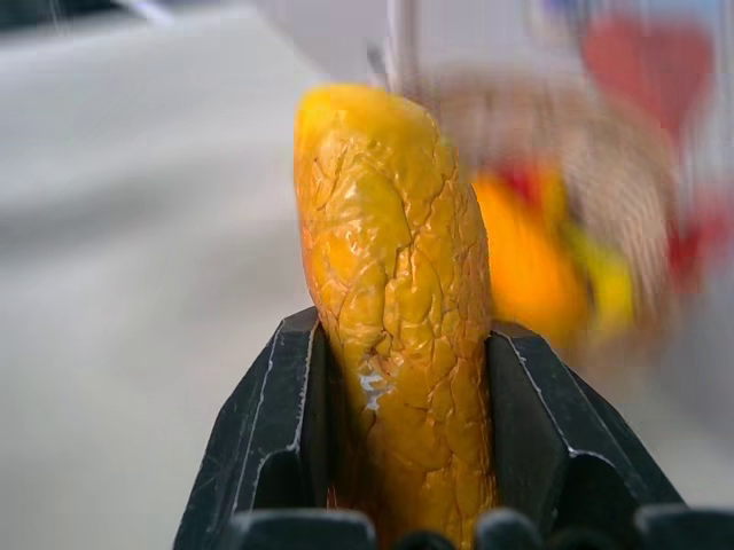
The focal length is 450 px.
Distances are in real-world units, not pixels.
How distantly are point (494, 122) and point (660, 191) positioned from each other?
0.344 feet

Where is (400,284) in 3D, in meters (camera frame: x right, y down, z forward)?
(0.006, 0.002, 0.074)

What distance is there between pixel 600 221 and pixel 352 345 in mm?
255

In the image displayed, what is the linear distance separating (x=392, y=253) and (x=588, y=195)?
251mm

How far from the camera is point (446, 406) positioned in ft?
0.242

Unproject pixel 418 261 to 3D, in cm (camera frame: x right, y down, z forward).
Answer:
(0.9, -0.2, 7.5)

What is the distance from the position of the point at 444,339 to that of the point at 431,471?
0.021 metres

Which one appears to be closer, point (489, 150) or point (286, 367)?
point (286, 367)

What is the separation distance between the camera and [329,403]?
0.256 ft

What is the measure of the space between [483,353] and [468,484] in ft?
0.072

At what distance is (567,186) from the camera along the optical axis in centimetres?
29.2

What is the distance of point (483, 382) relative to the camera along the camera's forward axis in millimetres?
79

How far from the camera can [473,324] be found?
78 mm

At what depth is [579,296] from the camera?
9.36 inches

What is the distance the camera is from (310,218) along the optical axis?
82mm

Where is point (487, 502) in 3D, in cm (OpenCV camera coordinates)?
(2.1, 3.8, 7.6)

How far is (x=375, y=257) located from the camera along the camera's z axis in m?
0.074

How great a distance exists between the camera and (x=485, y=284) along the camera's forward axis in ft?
0.270

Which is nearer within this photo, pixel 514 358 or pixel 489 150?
pixel 514 358
